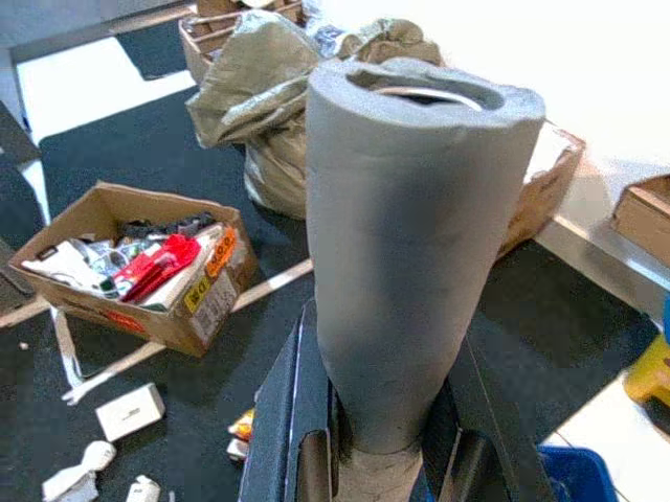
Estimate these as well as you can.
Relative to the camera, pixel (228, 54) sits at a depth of ninety-seven centimetres.
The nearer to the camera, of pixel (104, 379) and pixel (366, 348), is pixel (366, 348).
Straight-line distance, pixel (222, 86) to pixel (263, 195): thirty-one centimetres.
